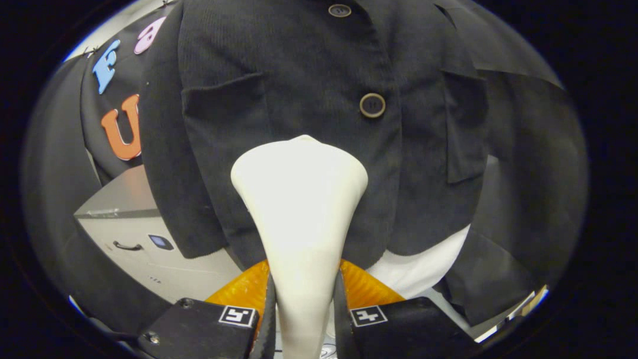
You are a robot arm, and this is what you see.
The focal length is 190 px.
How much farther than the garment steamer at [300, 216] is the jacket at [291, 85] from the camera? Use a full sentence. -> The jacket at [291, 85] sits deeper in the scene than the garment steamer at [300, 216], by 0.022 meters.
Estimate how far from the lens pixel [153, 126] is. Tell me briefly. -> The camera depth at pixel [153, 126] is 0.124 meters.
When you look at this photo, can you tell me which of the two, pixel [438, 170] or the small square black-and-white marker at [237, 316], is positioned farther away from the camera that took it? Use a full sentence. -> Of the two, pixel [438, 170] and the small square black-and-white marker at [237, 316], the farther is pixel [438, 170].
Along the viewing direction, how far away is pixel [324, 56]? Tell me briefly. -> The camera's distance to pixel [324, 56] comes out to 0.132 meters.
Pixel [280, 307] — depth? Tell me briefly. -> The camera's distance to pixel [280, 307] comes out to 0.094 meters.
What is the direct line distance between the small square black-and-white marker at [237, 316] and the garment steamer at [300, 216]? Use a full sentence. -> The real-world distance between the small square black-and-white marker at [237, 316] and the garment steamer at [300, 216] is approximately 0.078 meters.
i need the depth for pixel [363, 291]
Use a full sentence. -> In this image, the depth of pixel [363, 291] is roughly 0.089 meters.
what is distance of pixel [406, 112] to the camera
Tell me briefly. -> Pixel [406, 112] is at a depth of 0.163 meters.
